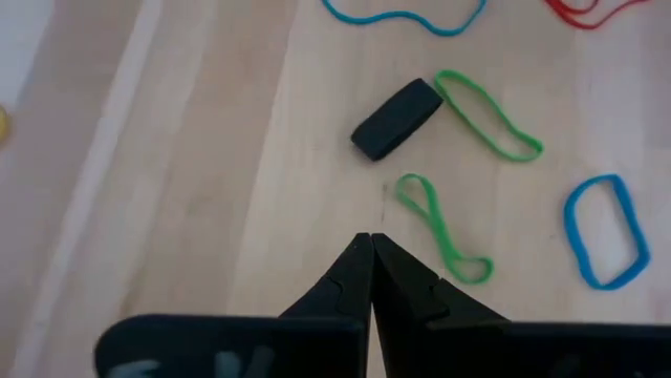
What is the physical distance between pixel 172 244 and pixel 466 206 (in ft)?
0.538

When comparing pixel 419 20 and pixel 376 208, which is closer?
pixel 376 208

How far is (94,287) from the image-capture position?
0.568 ft

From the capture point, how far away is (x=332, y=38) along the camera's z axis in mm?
215

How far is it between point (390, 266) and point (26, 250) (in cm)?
19.8

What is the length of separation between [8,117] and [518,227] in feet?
0.973

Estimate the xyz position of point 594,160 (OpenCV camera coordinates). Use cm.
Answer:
(15.8, -2.0, 20.7)

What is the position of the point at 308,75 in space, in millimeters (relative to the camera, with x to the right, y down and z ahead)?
(-18, -72, 208)

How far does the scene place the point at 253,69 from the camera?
0.676 ft

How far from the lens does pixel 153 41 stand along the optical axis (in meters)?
0.206

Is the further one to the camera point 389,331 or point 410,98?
point 410,98

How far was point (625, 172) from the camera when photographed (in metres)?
0.206

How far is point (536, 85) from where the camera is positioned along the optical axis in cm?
21.6

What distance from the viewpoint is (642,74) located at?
0.223 m

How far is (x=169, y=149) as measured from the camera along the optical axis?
0.629 ft

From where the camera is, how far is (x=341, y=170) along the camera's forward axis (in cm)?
19.5

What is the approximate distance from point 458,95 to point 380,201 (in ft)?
0.280

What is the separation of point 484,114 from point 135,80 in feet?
0.696

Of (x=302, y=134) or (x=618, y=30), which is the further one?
(x=618, y=30)

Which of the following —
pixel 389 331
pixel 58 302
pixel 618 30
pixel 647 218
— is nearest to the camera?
pixel 389 331

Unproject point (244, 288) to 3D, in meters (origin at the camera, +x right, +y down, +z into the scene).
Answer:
(-0.049, 0.050, 0.178)

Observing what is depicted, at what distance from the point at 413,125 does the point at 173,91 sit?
142 millimetres

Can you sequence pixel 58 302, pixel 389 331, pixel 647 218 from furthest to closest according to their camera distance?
pixel 647 218 > pixel 58 302 > pixel 389 331
